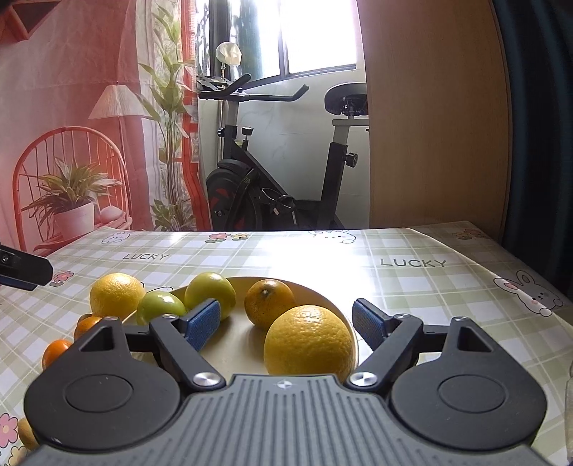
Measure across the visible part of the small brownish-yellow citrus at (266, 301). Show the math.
Physical size ≈ 4.1 cm
Endpoints: (247, 317), (287, 285)
Size in pixels = √((287 − 247)² + (317 − 285)²) = 51 px
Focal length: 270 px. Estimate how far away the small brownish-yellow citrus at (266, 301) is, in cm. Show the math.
Depth = focal length × physical size / size in pixels = 270 × 4.1 / 51 = 21.7 cm
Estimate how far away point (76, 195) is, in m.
0.60
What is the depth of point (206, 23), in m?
1.37
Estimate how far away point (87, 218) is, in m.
0.63
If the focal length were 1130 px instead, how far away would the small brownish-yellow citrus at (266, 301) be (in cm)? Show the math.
Depth = focal length × physical size / size in pixels = 1130 × 4.1 / 51 = 90.8 cm
